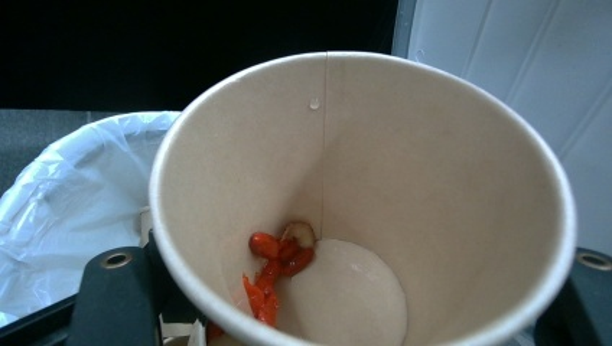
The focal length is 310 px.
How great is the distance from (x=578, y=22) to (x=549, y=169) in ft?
0.250

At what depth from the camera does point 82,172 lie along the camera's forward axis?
0.164m

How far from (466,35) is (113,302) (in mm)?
177

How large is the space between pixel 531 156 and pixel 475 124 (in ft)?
0.058

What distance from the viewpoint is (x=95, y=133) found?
17.3 cm

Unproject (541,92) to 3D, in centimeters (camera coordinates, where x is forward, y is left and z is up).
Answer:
(12.2, -9.3, 3.2)

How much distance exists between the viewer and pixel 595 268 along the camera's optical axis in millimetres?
62

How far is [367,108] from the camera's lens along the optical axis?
107 millimetres

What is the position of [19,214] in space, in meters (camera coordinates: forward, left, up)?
(0.127, 0.116, -0.016)

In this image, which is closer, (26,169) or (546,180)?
(546,180)

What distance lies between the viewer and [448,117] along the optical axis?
91 millimetres

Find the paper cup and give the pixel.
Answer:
(361,179)

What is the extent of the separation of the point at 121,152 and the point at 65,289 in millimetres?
84

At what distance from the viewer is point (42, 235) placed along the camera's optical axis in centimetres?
13.6

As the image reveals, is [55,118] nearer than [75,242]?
No

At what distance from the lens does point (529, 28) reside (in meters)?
0.123

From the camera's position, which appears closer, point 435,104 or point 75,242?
point 435,104

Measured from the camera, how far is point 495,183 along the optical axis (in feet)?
0.268
